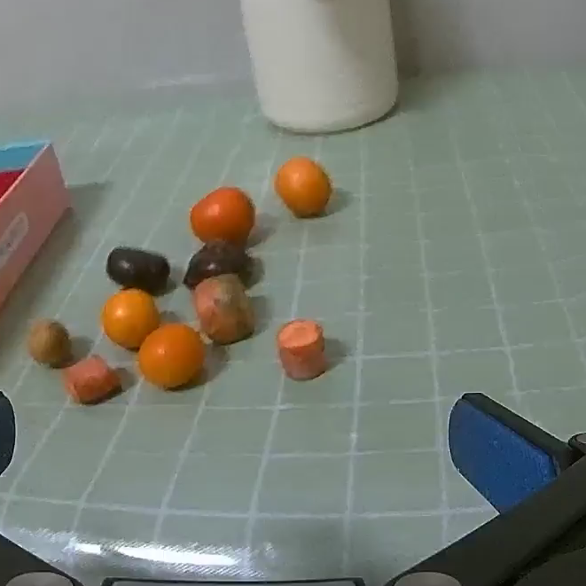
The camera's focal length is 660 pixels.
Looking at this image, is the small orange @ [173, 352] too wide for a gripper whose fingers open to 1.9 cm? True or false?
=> true
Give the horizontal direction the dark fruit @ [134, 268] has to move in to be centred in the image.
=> right
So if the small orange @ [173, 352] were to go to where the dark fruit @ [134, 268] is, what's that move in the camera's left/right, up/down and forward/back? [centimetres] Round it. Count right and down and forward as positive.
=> -3, -4, 7
